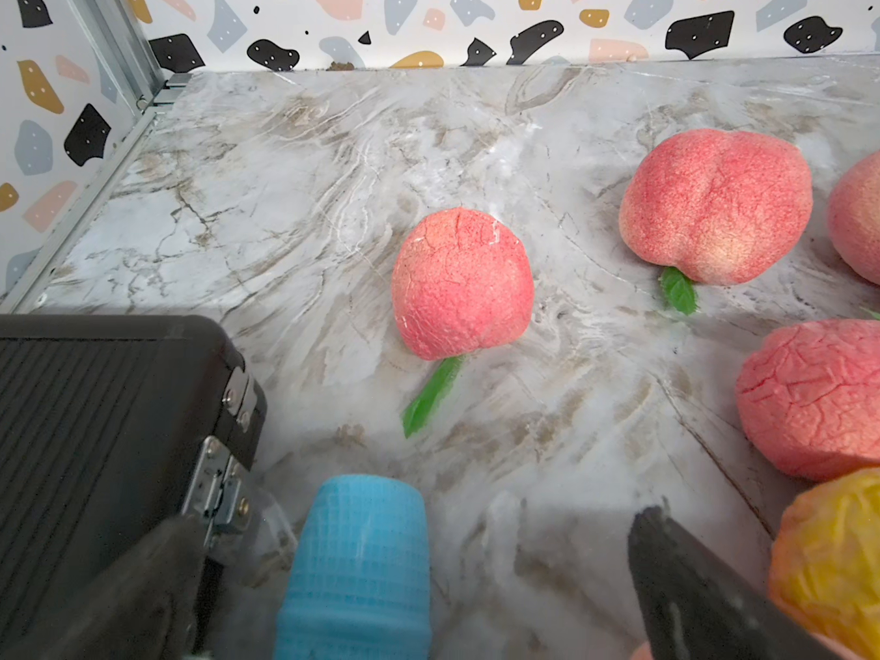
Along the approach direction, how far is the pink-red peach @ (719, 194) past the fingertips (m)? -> The along-axis distance from the fingertips to the pink-red peach @ (719, 194) works out to 0.122 m.
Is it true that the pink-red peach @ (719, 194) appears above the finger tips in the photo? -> Yes.
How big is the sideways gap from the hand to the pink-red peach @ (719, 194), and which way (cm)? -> To be in line with the pink-red peach @ (719, 194), the fingertips should slide 13.1 cm to the right.
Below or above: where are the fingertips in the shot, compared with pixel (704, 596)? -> In the shot, the fingertips are above pixel (704, 596).
